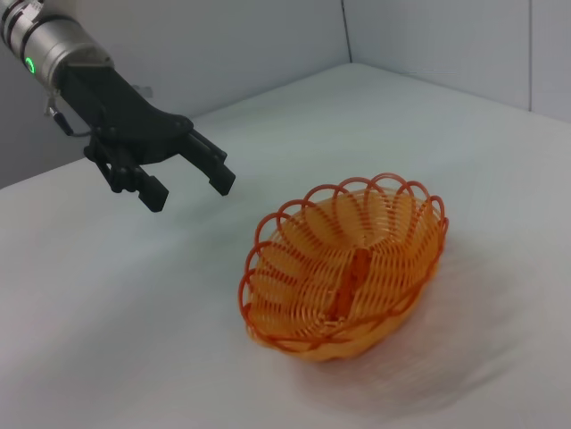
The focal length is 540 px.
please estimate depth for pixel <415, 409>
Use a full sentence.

The distance from the camera to pixel <415, 409> is 29.7 cm.

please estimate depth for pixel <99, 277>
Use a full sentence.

The distance from the camera to pixel <99, 277> is 49.7 cm.

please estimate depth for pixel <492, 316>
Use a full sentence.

The distance from the camera to pixel <492, 316> is 34.1 cm.

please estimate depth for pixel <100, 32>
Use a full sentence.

The distance from the camera to pixel <100, 32> is 75.5 cm.

